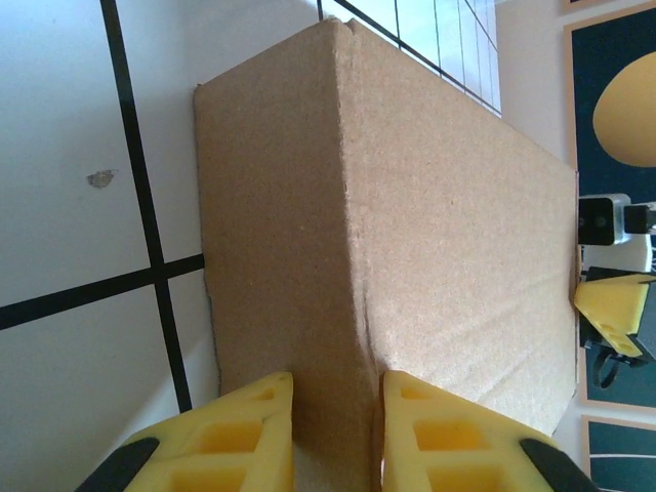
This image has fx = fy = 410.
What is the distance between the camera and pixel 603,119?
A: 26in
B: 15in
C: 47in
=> A
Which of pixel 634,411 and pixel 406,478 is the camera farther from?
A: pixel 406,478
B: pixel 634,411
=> B
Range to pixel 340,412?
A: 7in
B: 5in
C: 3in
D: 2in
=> C
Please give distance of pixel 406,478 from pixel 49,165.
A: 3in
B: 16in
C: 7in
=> A
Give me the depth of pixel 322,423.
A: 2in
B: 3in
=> B
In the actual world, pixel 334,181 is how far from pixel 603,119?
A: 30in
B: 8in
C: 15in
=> A
